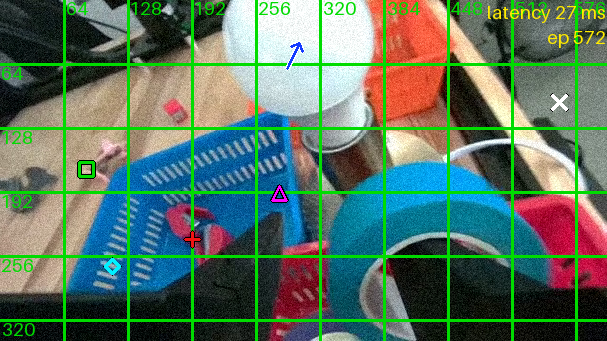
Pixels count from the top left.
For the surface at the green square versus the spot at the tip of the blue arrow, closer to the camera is the spot at the tip of the blue arrow.
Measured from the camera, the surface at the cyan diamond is 8.3 inches away.
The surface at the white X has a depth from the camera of 45.8 inches.
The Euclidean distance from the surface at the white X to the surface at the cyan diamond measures 58.6 inches.
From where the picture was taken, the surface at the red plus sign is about 9.2 inches away.
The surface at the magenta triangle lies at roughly 9.7 inches from the camera.
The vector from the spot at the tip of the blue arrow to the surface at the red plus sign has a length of 7.3 inches.
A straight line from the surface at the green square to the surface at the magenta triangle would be 11.5 inches long.
